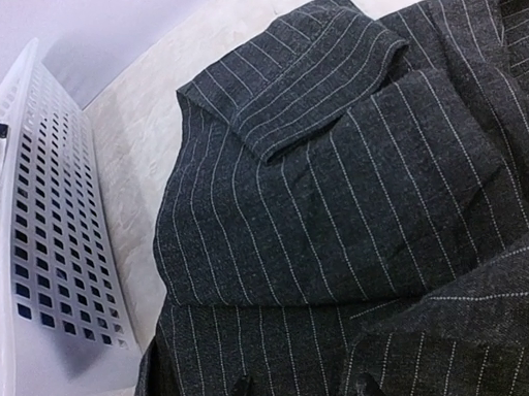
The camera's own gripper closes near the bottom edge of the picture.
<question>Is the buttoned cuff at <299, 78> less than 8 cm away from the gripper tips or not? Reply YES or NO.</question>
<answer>NO.</answer>
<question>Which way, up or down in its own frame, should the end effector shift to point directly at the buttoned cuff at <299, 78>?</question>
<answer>Up.</answer>
